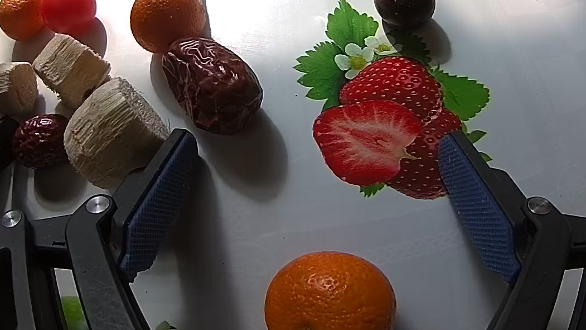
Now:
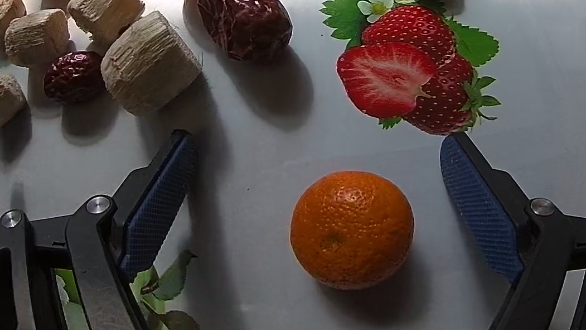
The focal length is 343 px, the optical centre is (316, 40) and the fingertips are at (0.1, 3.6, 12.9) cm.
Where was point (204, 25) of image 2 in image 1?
[170, 89]
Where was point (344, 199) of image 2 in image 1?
[314, 288]
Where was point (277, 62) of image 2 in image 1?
[248, 128]
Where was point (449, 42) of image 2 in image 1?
[435, 96]
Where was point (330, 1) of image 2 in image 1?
[305, 56]
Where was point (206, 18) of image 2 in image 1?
[171, 81]
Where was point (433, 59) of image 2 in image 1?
[418, 116]
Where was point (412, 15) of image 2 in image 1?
[395, 67]
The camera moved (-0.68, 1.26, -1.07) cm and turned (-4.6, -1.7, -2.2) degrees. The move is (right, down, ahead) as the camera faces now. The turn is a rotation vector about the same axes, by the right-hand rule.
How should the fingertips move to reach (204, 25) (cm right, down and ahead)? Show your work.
Match in image 1: (170, 89)
Lens distortion: too large to triangulate
Depth ≈ 13.6 cm
Right of the camera ≈ -4.6 cm
Down from the camera ≈ -0.6 cm
From the fingertips = (right, down, depth) − fingertips = (-4.6, -0.6, 13.6) − (0.1, 3.6, 12.9) = (-4.7, -4.2, 0.7) cm
Between the fingers? no
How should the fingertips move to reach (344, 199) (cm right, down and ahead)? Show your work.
Match in image 1: (314, 288)
Lens distortion: too large to triangulate
Depth ≈ 8.3 cm
Right of the camera ≈ 0.7 cm
Down from the camera ≈ 4.2 cm
From the fingertips = (right, down, depth) − fingertips = (0.7, 4.2, 8.3) − (0.1, 3.6, 12.9) = (0.6, 0.6, -4.6) cm
Between the fingers? maybe
